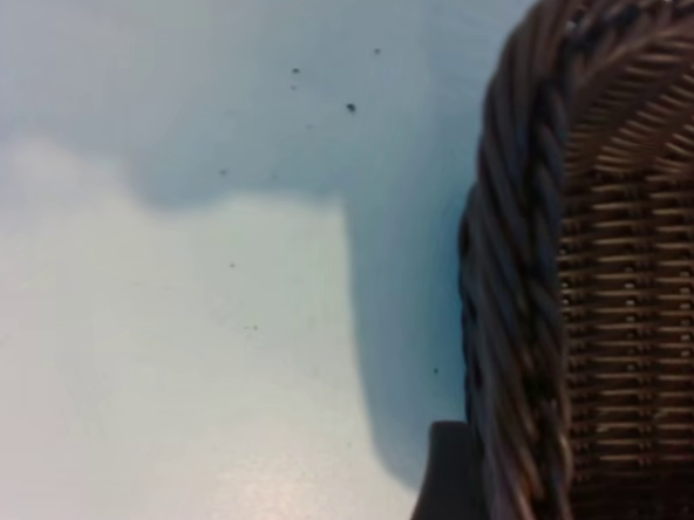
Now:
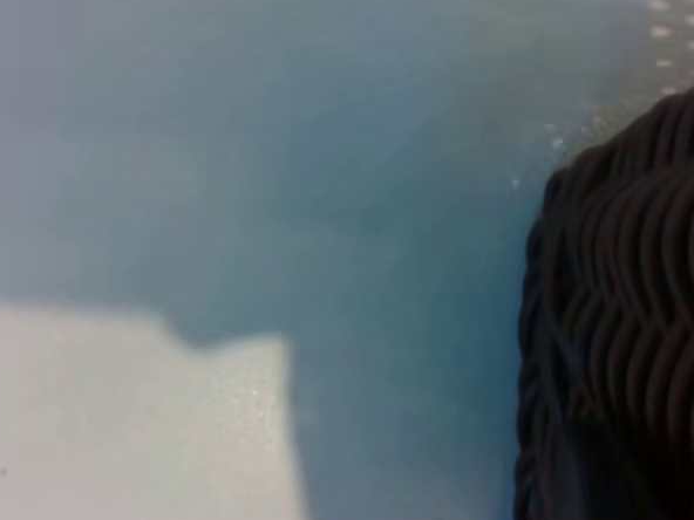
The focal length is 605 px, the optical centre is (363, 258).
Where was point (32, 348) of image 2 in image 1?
[370, 79]
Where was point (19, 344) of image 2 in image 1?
[365, 75]
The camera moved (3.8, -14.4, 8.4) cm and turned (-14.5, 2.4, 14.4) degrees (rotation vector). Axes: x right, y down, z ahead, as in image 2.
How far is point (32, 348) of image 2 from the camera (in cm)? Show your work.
In image 1: (370, 79)
Lens distortion: small
Corrected for the turn = (370, 79) rotated by (14.5, -2.4, -14.4) degrees = (273, -96)
Shift in y = -96 - 348 = -444 px
Pixels from centre = -96 - 258 = -354 px
Depth = (focal length * move down - pixels from centre * move ahead) / shift = (605 * (-14.4) - (-354) * 8.4) / (-444) = (-8712 - (-2973.6)) / (-444) = -5738.4 / (-444) = 12.9 cm
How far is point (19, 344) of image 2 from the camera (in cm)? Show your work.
In image 1: (365, 75)
Lens distortion: small
Corrected for the turn = (365, 75) rotated by (14.5, -2.4, -14.4) degrees = (267, -100)
Shift in y = -100 - 344 = -444 px
Pixels from centre = -100 - 258 = -358 px
Depth = (focal length * move down - pixels from centre * move ahead) / shift = (605 * (-14.4) - (-358) * 8.4) / (-444) = (-8712 - (-3007.2)) / (-444) = -5704.8 / (-444) = 12.8 cm
